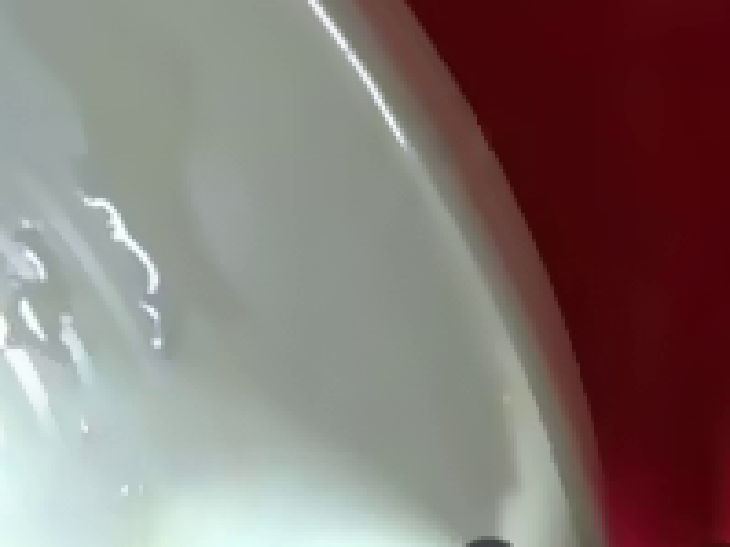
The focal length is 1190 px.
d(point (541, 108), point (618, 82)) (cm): 0.7
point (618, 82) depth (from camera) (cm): 8.6
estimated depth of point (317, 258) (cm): 9.9
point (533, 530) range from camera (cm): 10.0
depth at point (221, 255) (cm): 10.3
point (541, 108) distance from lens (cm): 9.0
